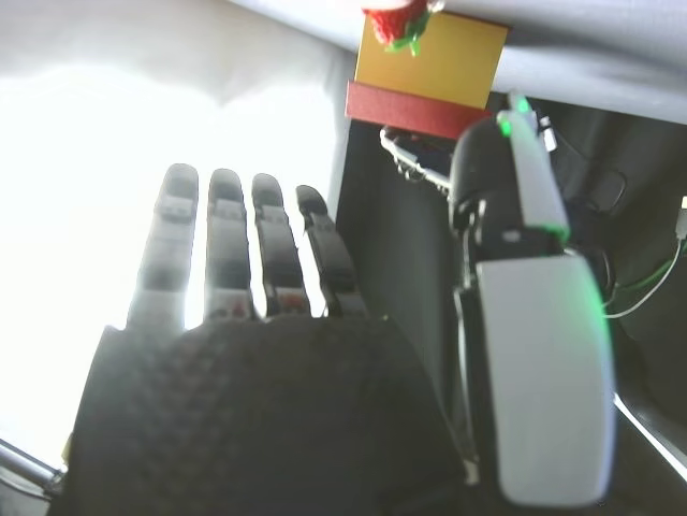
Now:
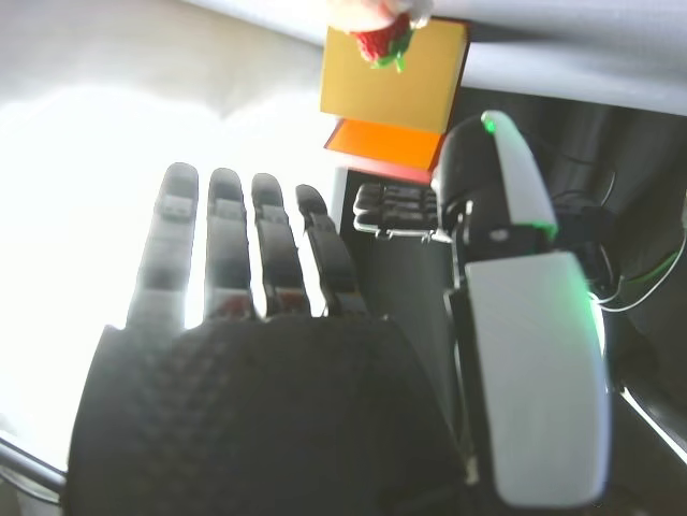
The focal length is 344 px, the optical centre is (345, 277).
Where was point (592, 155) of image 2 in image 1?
[588, 159]
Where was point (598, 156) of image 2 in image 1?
[594, 160]
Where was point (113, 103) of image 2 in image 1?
[110, 86]
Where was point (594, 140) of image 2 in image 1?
[590, 144]
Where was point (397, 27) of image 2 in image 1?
[415, 8]
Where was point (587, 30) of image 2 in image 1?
[593, 31]
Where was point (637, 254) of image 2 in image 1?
[628, 258]
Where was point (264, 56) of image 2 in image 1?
[266, 45]
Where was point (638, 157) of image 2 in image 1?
[633, 163]
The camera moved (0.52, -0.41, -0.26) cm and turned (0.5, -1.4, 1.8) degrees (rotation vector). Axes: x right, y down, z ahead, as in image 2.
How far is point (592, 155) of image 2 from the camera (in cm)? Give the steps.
In image 1: (588, 159)
Lens distortion: too large to triangulate
Estimated depth ≈ 68.3 cm
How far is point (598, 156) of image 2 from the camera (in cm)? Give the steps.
In image 1: (594, 160)
Lens distortion: too large to triangulate
Estimated depth ≈ 67.7 cm
